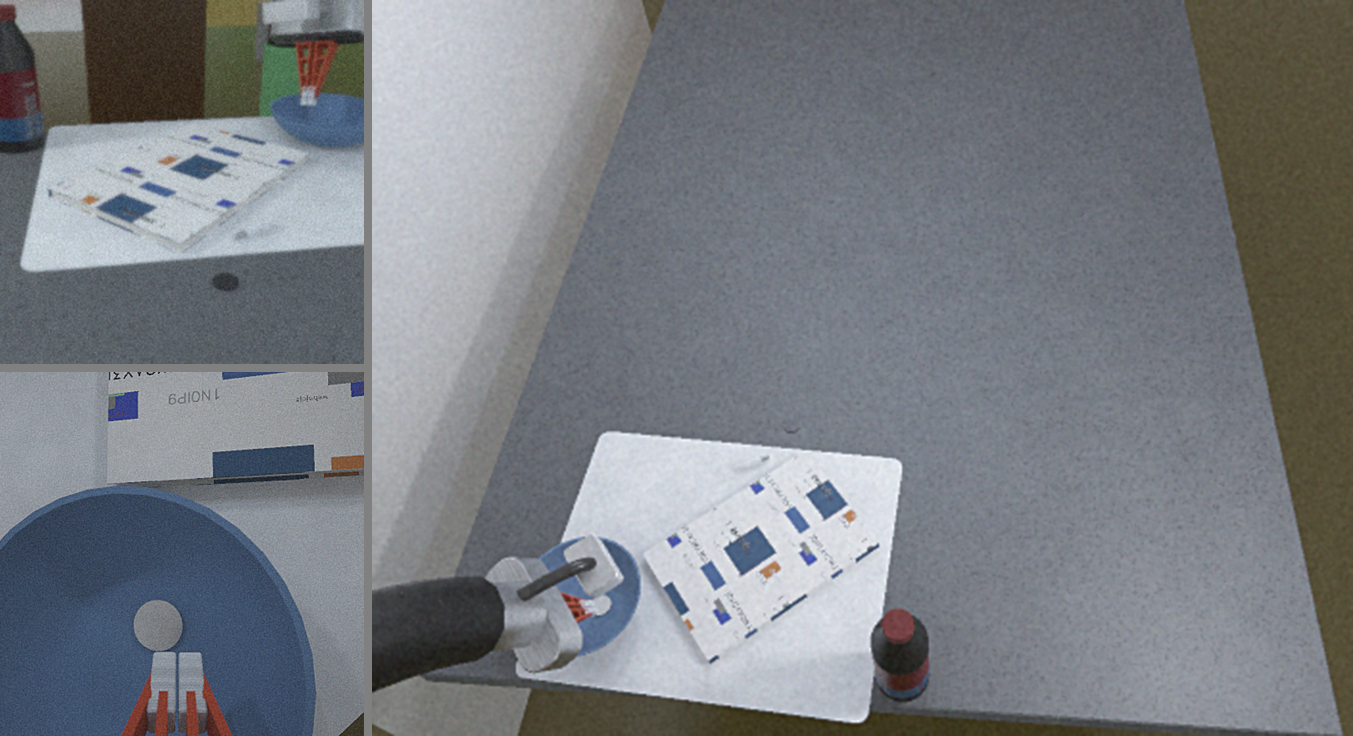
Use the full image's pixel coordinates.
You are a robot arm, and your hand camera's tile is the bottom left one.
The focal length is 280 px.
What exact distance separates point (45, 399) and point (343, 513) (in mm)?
168

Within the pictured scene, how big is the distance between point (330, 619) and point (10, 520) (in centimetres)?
17.2

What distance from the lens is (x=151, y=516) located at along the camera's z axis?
0.116 m

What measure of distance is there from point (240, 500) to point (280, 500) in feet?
0.061

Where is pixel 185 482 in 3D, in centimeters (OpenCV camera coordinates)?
(0.2, -3.6, 13.8)

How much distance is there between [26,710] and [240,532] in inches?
4.96

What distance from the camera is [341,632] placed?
4.84 inches

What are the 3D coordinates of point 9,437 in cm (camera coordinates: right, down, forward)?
(-9.9, -6.7, 15.8)

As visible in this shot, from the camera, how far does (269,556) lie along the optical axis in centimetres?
13.0

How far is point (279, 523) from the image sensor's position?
0.131 metres

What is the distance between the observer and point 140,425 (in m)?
0.135

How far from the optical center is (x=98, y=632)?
137 mm

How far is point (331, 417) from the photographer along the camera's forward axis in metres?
0.121

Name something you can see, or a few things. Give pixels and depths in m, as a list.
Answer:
- coin (158, 625): 0.130 m
- bowl (81, 645): 0.138 m

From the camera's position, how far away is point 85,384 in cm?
15.3
